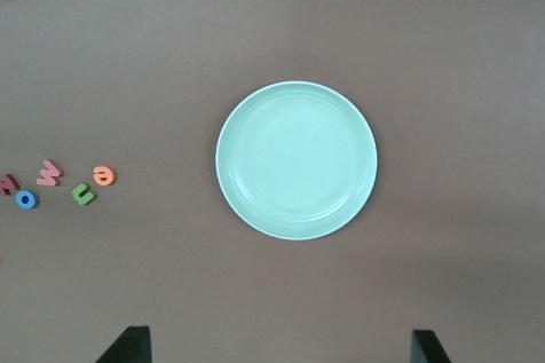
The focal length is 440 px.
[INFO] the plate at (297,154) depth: 56.4 centimetres
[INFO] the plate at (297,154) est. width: 19.8 centimetres
